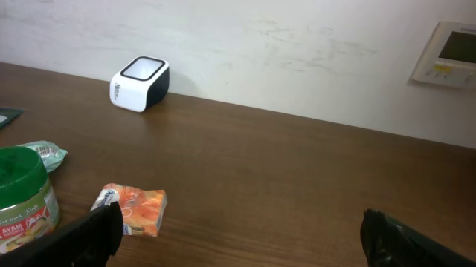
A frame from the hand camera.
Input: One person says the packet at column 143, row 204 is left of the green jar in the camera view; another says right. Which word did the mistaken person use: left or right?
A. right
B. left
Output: B
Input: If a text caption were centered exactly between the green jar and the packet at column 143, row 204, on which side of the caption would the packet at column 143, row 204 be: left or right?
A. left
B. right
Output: B
